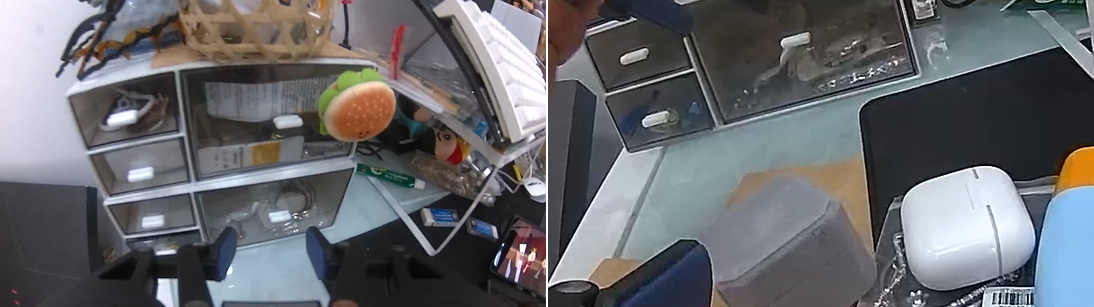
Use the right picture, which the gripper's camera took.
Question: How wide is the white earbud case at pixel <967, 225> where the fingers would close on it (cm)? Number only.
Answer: 4.3

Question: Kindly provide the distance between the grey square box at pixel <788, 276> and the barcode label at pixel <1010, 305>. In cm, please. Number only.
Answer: 7.3

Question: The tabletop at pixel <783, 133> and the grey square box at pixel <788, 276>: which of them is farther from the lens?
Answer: tabletop

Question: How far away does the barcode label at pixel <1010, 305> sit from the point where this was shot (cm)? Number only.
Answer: 20.5

